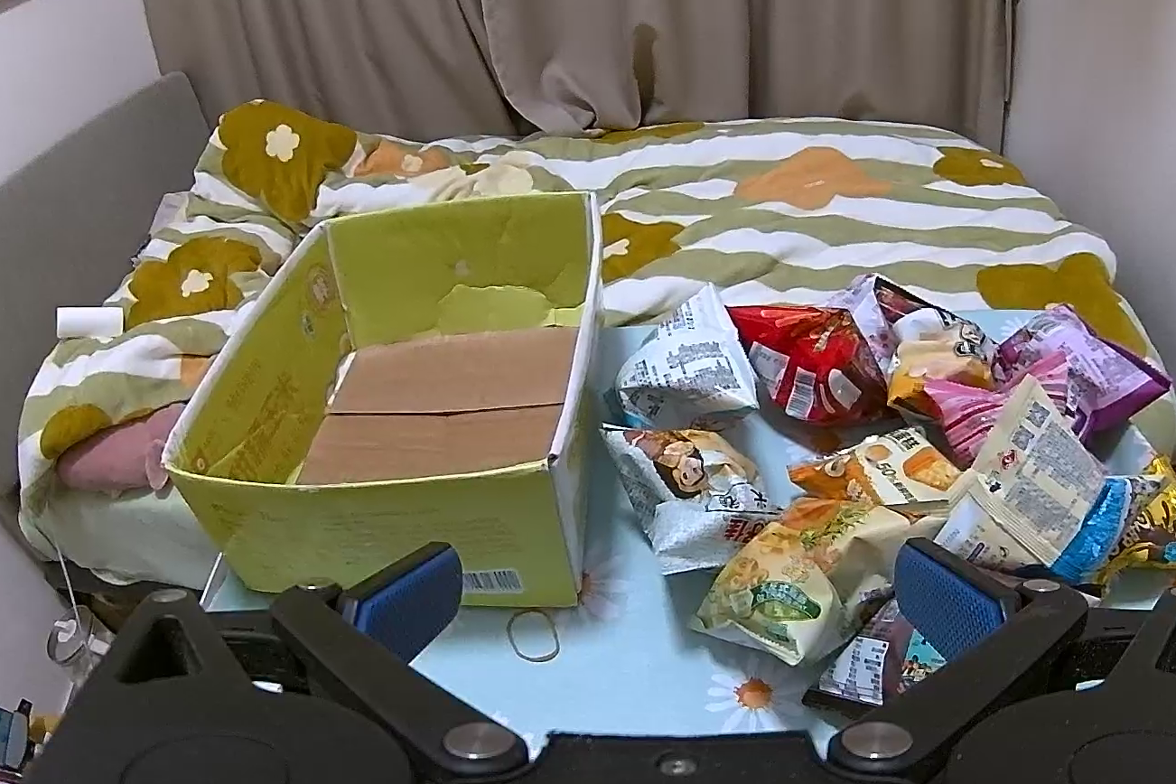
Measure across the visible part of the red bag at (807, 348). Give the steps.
Real size ≈ 8.5 cm
Opposite edges: (788, 305), (840, 423)
Size in the image = sqrt((840 - 788)^2 + (423 - 305)^2) = 129 px
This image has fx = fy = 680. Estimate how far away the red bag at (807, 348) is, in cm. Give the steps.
Depth = focal length * real size / size in the image = 680 * 8.5 / 129 = 44.8 cm
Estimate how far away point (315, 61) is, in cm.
135.0
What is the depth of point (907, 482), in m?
0.364
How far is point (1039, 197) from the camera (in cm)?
110.1
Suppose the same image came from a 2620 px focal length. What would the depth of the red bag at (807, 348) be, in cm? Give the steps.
Depth = focal length * real size / size in the image = 2620 * 8.5 / 129 = 172.6 cm
